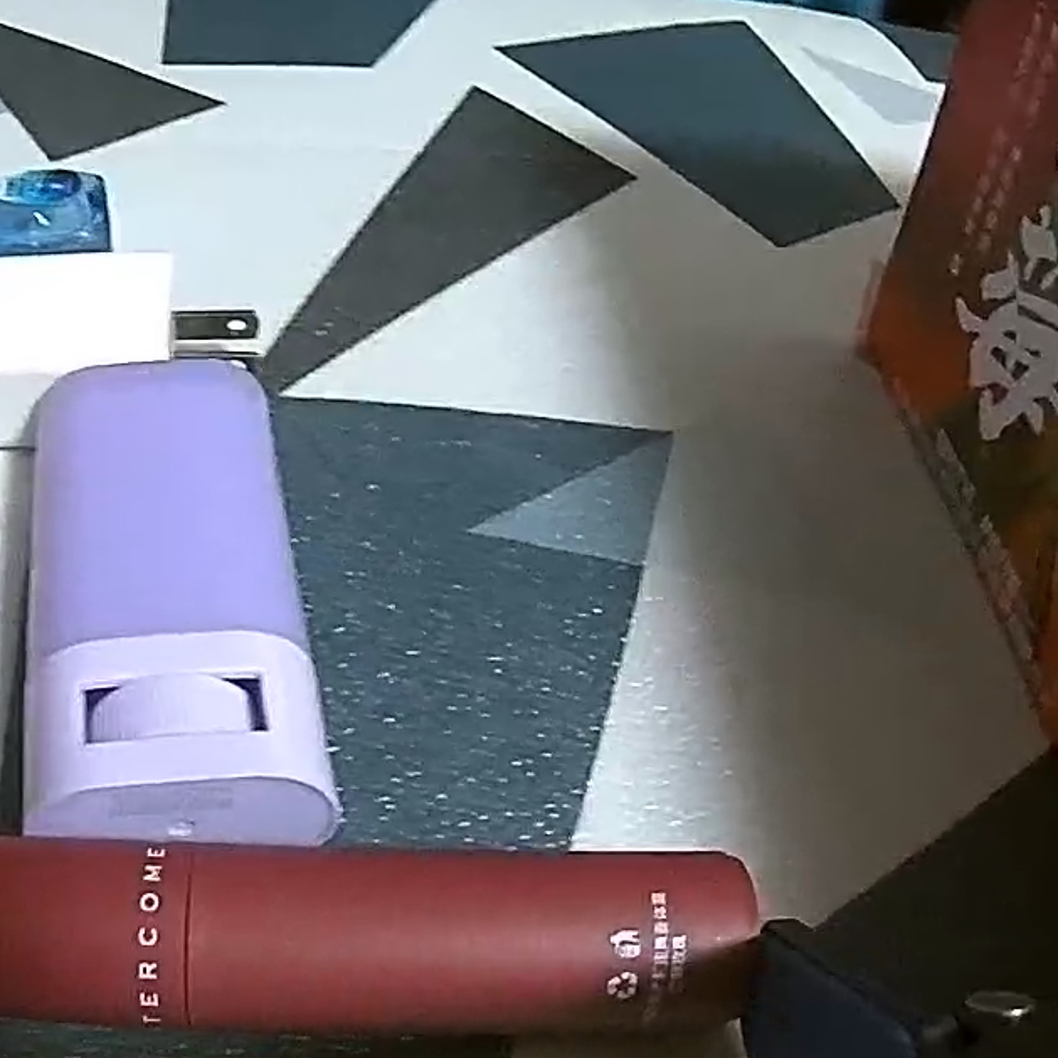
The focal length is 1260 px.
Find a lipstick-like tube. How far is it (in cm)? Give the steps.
Position in the image: (263, 939)
Edges: (344, 1034), (348, 851)
Size in pixels = sqrt((348 - 344)**2 + (1034 - 851)**2) = 183 px
Physical size ~ 2.1 cm
Distance = focal length * physical size / size in pixels = 1260 * 2.1 / 183 = 14.5 cm
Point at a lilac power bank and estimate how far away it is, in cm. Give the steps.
Position in the image: (169, 666)
Edges: (29, 603), (300, 603)
Size in pixels = 300 - 29 = 271 px
Physical size ~ 3.8 cm
Distance = focal length * physical size / size in pixels = 1260 * 3.8 / 271 = 17.7 cm
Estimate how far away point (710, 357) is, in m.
0.254
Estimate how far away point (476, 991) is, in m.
0.135
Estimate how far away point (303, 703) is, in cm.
16.2
